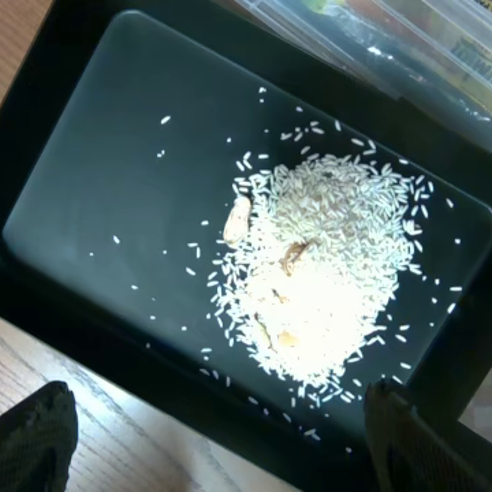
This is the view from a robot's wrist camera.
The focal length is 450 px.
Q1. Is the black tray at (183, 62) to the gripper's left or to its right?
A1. Left

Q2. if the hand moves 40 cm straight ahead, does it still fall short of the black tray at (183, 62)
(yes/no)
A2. No

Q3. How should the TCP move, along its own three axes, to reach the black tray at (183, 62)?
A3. Left by 1.8 cm, up by 5.6 cm, forward by 19.8 cm

